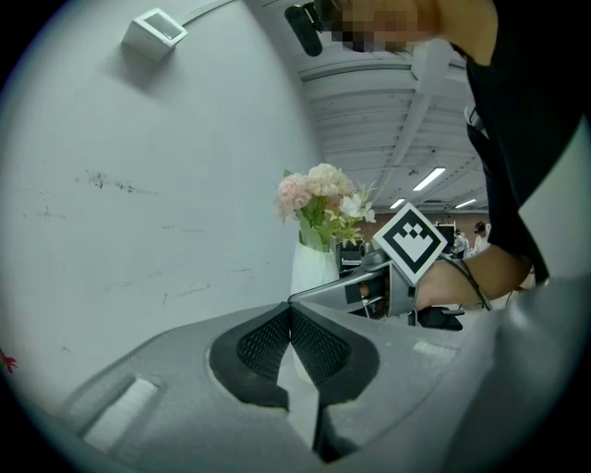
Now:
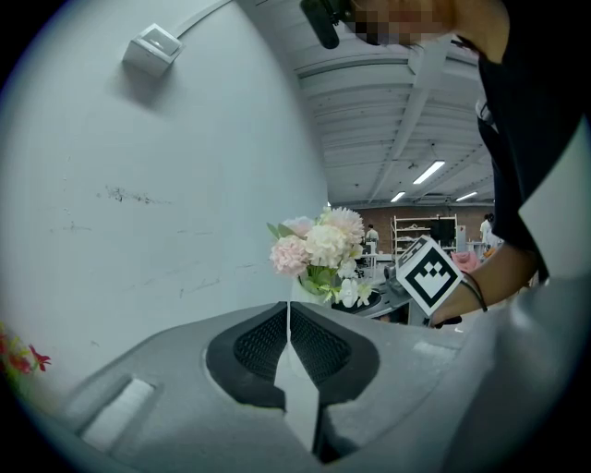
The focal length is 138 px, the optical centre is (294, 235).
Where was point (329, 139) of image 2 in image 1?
[330, 143]
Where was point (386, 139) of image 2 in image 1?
[387, 145]
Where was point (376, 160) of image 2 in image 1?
[376, 166]
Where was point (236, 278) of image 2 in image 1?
[230, 283]
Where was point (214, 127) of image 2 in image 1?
[213, 117]
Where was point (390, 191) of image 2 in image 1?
[389, 198]
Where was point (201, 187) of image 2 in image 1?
[194, 180]
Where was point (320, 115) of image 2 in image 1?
[322, 120]
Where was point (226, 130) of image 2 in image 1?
[226, 123]
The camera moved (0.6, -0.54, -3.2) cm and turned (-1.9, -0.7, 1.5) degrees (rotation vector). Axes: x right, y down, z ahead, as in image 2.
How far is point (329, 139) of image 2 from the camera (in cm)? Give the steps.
Same point in image 1: (330, 143)
Lens distortion: too large to triangulate
Depth by eye: about 187.4 cm
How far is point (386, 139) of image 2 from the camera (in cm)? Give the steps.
Same point in image 1: (387, 145)
Lens distortion: too large to triangulate
Depth by eye: about 174.8 cm
